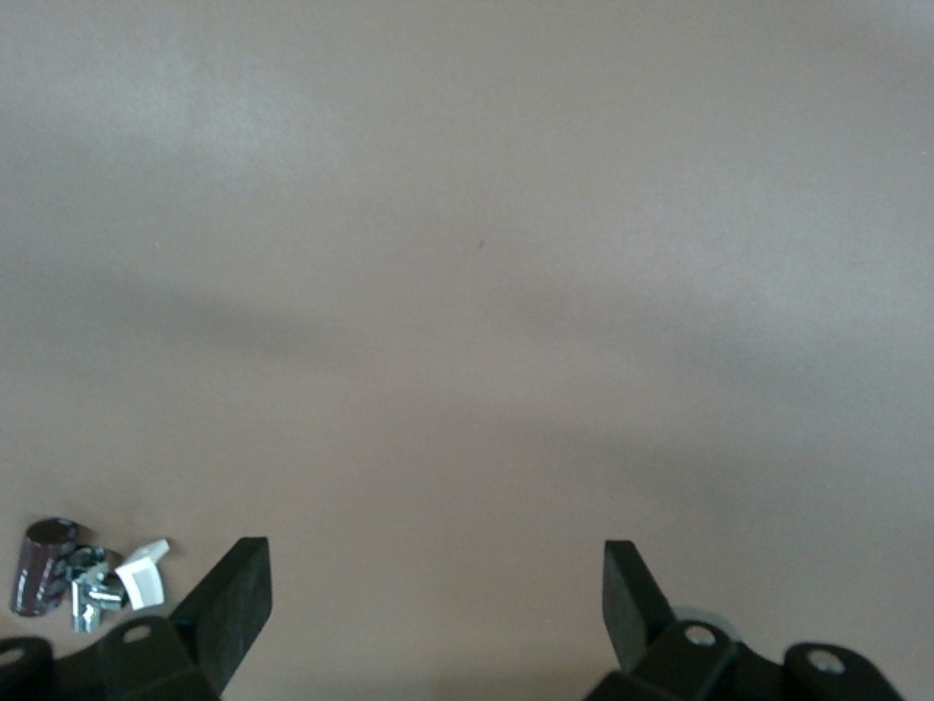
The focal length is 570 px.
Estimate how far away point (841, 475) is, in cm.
40.9
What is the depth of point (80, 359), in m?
0.371
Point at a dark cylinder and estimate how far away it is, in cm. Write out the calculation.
Position in the image: (40, 584)
Endpoints: (35, 615), (53, 519)
Size in pixels = sqrt((53 - 35)^2 + (615 - 519)^2) = 98 px
True size ≈ 6.5 cm
Distance from the camera = focal length * true size / size in pixels = 570 * 6.5 / 98 = 37.8 cm
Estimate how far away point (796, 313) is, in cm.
37.9
